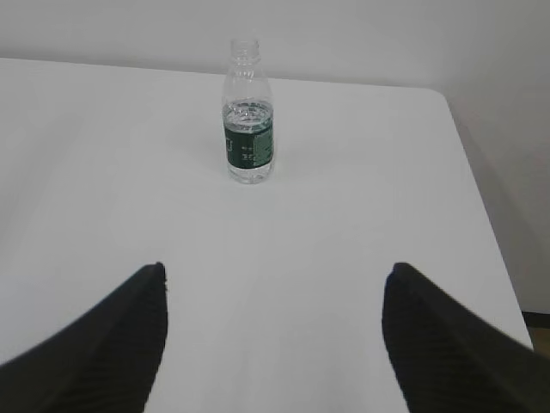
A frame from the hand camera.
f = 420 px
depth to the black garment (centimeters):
Can't see any black garment
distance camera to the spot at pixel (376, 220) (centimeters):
49.5
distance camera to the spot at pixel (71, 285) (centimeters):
41.8
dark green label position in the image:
(247, 144)
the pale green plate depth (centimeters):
Pale green plate not visible
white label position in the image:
Not visible
